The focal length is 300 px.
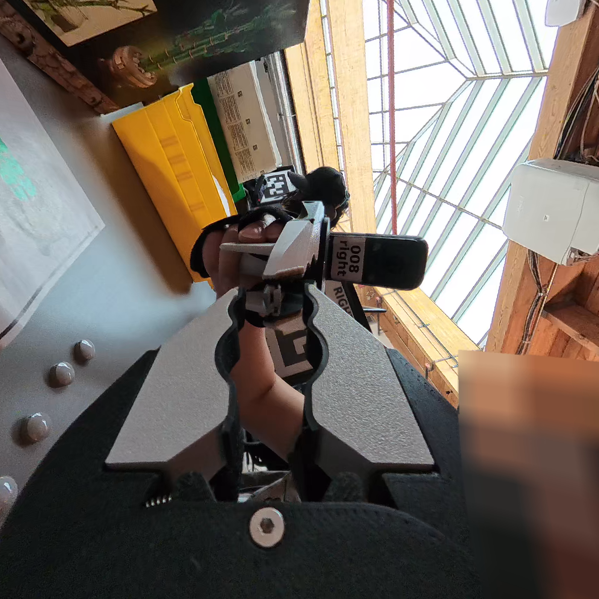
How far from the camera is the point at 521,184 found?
2237 mm

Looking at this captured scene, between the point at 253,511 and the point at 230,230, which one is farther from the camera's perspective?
the point at 230,230

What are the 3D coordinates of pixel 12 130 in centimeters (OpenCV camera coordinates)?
(-21.0, -12.3, 21.2)

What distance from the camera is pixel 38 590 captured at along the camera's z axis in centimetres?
3.8

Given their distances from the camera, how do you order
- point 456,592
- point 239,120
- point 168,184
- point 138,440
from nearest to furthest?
1. point 456,592
2. point 138,440
3. point 168,184
4. point 239,120

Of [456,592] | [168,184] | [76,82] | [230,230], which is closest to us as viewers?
[456,592]

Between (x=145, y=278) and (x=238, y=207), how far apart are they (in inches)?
28.26

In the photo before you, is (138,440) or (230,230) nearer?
(138,440)

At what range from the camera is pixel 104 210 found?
30.8cm

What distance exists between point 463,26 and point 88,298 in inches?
288.26

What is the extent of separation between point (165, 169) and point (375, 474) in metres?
0.479

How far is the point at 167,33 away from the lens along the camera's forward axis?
29.0 centimetres

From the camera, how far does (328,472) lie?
0.073 metres

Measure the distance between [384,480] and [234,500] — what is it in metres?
0.364

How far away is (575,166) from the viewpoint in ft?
6.539

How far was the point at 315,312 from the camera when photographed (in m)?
0.113

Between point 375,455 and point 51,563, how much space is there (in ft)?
0.199

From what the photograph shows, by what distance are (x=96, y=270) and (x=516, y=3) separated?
6548 millimetres

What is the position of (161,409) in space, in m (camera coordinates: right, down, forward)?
(-0.034, 0.027, 0.071)

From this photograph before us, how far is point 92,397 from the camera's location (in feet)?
0.684

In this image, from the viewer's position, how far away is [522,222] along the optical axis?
2303mm

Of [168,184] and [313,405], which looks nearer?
[313,405]

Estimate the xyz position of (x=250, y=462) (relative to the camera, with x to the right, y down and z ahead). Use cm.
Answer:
(-13.6, 44.1, 78.3)
